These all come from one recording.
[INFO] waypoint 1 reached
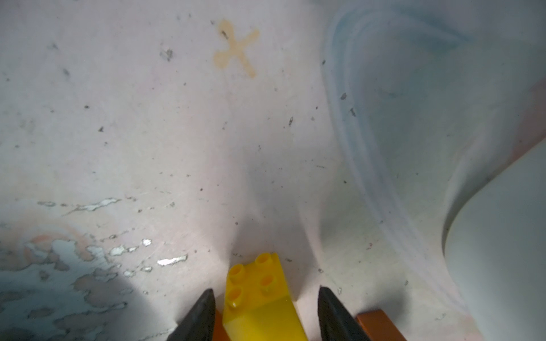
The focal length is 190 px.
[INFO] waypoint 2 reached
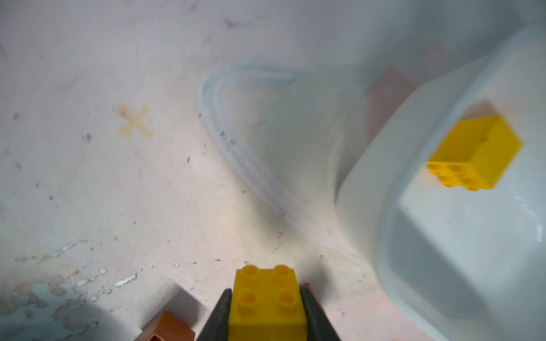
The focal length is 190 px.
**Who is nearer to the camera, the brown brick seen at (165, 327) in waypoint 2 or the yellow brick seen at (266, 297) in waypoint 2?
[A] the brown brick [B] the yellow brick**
[B] the yellow brick

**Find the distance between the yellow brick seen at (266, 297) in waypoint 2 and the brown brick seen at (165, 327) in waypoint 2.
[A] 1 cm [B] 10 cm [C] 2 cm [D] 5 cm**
[B] 10 cm

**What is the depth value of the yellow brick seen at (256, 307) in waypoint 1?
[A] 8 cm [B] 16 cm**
[A] 8 cm

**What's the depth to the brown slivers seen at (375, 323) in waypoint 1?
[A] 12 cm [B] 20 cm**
[A] 12 cm

